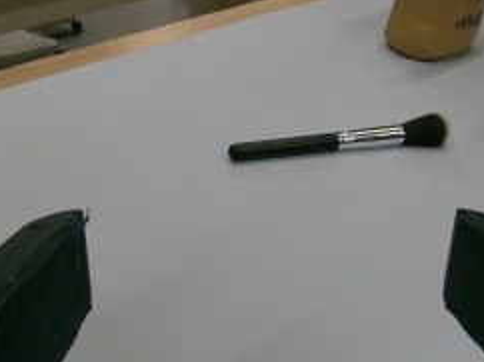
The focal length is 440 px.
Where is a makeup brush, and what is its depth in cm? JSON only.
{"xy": [423, 131], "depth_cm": 29.1}
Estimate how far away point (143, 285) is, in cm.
22.2
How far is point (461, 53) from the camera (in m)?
0.40
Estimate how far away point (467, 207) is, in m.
0.25
